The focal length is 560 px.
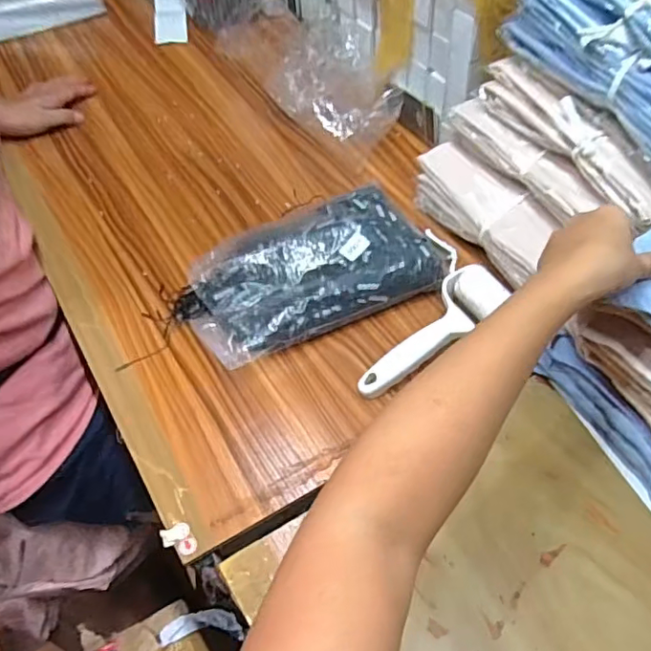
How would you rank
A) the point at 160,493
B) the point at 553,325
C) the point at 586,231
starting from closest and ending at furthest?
the point at 553,325 → the point at 586,231 → the point at 160,493

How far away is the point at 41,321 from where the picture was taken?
2.163 ft

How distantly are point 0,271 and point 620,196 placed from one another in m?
0.595

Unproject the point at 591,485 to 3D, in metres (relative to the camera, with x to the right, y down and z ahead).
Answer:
(0.242, 0.145, 0.465)

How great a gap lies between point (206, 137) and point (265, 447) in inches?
19.50

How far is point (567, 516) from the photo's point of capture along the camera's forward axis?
449 millimetres

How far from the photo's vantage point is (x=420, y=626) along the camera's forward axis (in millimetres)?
397

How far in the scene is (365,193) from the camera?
0.670 meters

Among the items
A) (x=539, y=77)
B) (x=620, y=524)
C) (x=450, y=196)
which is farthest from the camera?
(x=450, y=196)

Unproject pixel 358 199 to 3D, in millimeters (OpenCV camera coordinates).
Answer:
(43, -136, 664)

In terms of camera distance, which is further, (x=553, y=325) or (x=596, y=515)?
(x=596, y=515)

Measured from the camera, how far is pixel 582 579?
0.414 metres

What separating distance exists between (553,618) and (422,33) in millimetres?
676

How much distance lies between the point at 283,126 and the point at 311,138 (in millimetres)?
45

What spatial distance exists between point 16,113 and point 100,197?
0.558 feet

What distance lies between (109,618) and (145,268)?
2.833 feet

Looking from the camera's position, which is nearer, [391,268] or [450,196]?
[391,268]

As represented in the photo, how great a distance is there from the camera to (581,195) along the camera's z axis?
555mm

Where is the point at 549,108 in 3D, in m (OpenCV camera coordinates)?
(0.229, -0.213, 0.583)

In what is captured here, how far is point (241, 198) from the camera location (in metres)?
0.761

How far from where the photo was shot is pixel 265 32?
1009 mm

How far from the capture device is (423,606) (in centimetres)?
40.7
